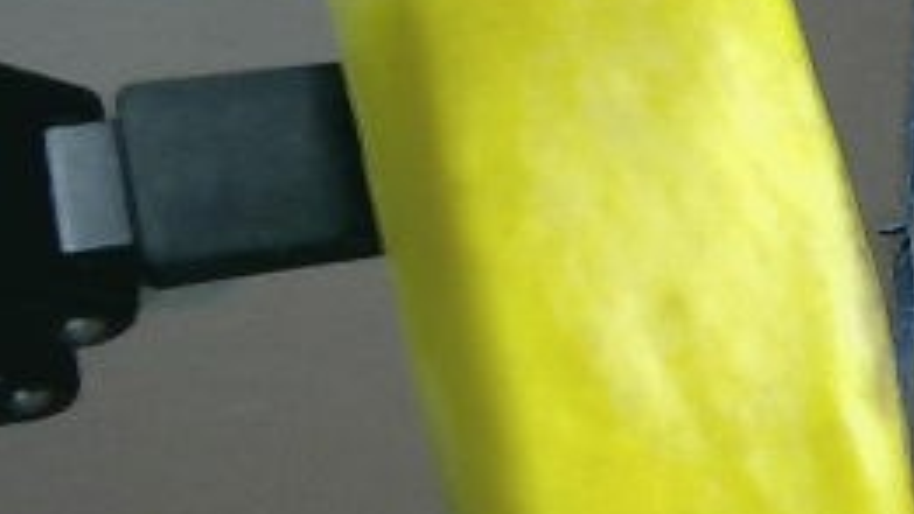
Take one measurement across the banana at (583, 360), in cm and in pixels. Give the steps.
Physical size ~ 3.5 cm
Edge pixels: (422, 391), (876, 304)
Size in the image = sqrt((876 - 422)**2 + (391 - 304)**2) = 462 px
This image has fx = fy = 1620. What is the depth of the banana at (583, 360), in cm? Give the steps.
Depth = focal length * physical size / size in the image = 1620 * 3.5 / 462 = 12.3 cm
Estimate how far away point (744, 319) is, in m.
0.12
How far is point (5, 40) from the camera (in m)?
0.52
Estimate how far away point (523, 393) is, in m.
0.12
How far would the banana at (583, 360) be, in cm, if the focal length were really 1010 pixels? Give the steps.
Depth = focal length * physical size / size in the image = 1010 * 3.5 / 462 = 7.7 cm
